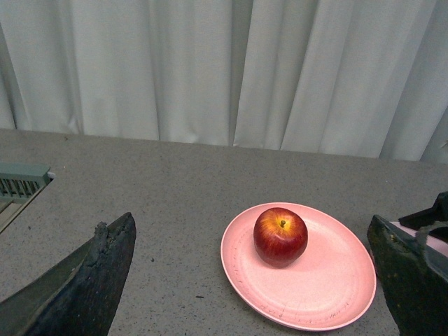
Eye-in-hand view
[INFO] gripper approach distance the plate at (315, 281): 19.3 cm
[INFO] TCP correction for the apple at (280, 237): 6.8 cm right; 20.3 cm down
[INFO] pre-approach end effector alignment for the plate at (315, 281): 12.4 cm right; 27.3 cm down
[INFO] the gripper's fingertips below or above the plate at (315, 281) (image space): above
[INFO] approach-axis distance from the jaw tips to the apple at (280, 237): 20.9 cm
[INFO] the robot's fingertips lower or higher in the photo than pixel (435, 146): lower
